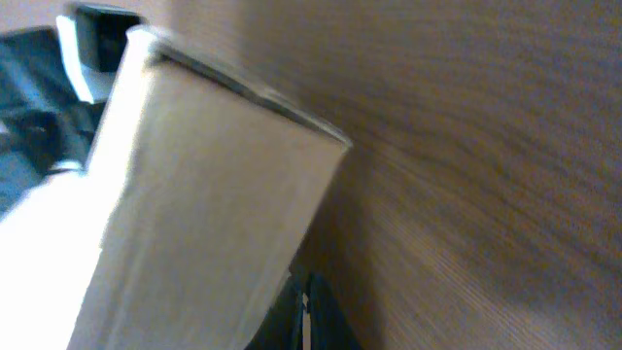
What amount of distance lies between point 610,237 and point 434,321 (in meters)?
0.065

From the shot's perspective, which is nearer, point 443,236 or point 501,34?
point 501,34

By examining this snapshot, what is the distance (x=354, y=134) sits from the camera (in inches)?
6.07

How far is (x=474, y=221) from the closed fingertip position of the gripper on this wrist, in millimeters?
57

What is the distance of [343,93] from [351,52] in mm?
20

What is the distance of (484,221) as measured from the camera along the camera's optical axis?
3.85 inches

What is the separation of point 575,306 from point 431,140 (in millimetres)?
62

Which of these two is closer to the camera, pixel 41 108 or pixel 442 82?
pixel 442 82

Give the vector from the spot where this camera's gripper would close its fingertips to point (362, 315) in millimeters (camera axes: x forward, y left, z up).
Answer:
(62, -28, -36)

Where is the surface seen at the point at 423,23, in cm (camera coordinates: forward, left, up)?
(11.3, -4.1, 5.4)

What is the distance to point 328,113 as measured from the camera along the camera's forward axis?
0.172m

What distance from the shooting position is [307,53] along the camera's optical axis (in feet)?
0.614

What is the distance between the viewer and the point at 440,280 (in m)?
0.114

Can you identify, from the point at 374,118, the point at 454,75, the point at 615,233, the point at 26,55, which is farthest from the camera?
the point at 26,55

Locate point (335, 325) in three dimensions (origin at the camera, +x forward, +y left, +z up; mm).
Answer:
(63, -6, -31)

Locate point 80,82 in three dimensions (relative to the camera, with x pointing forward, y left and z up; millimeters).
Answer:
(254, 186, 75)

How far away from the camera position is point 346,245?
166 millimetres

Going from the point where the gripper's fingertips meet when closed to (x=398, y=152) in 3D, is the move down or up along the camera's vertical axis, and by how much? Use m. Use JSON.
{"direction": "up", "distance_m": 0.044}

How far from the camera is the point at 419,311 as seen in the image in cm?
12.3

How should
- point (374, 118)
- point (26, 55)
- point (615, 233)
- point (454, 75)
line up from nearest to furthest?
point (615, 233) < point (454, 75) < point (374, 118) < point (26, 55)

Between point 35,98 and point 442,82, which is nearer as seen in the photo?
point 442,82

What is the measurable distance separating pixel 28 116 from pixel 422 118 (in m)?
0.323

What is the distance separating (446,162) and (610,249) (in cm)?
4.8

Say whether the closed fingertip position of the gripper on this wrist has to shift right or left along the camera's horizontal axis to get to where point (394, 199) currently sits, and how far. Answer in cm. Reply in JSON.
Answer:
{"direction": "right", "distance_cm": 3.6}

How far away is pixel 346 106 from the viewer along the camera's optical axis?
0.158m

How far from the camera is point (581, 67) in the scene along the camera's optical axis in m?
0.074

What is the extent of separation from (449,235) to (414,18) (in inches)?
3.14
